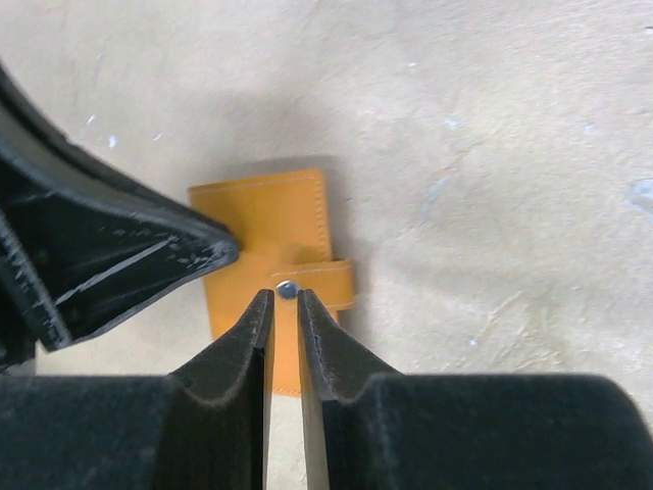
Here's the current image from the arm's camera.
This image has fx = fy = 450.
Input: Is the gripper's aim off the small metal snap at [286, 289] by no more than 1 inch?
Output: no
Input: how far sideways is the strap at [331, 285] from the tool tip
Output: 0.8 inches right, more or less.
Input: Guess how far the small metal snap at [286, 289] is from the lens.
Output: Estimated at 7.9 inches.
